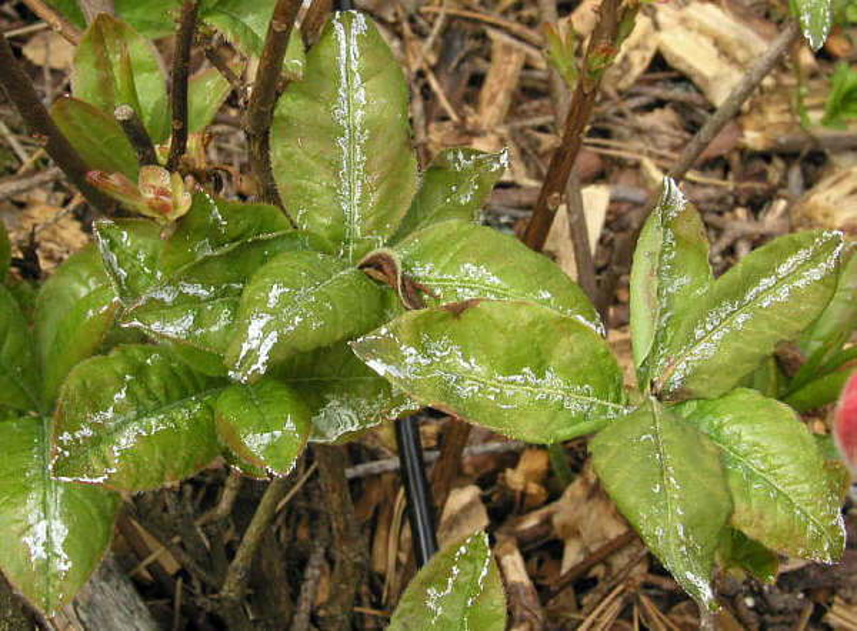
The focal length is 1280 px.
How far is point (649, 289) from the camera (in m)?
0.302
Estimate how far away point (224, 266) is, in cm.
28.8
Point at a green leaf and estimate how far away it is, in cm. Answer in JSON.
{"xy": [502, 369], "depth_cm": 28.2}
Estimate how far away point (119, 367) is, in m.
0.292
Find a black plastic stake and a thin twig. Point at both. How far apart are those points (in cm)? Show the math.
Black plastic stake: at (416, 488), depth ≈ 38.6 cm
Thin twig: at (136, 133), depth ≈ 31.1 cm
Gap in the image plane ≈ 11.8 cm
Depth gap = 38.6 − 31.1 = 7.5 cm
Distance = √(gap in the image plane² + depth gap²) = √(11.8² + 7.5²) = 14.0 cm
